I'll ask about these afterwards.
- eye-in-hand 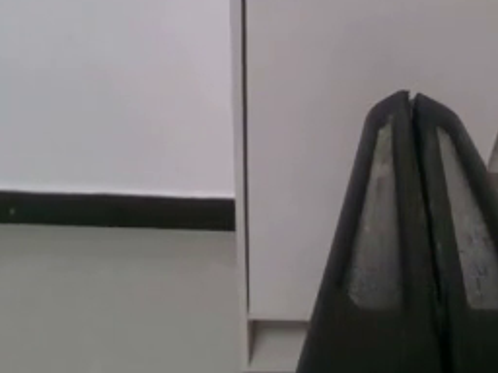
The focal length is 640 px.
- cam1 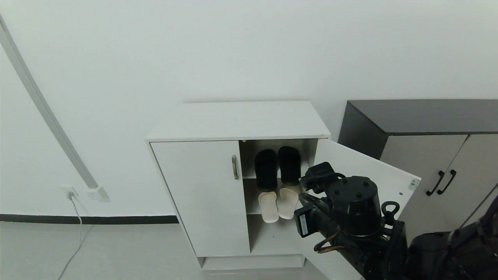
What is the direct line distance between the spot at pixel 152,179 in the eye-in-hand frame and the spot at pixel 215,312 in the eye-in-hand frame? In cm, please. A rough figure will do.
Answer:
22 cm.
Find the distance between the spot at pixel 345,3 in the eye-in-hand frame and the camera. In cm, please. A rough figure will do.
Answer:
47 cm.
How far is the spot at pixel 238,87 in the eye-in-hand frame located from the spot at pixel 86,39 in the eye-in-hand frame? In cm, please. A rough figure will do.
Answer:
38 cm.
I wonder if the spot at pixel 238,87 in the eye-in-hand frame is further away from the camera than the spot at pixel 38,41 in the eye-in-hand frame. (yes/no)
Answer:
No.
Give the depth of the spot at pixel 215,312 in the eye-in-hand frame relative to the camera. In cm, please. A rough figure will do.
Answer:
95 cm.
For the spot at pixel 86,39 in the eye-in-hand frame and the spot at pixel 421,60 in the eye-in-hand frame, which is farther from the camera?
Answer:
The spot at pixel 86,39 in the eye-in-hand frame.
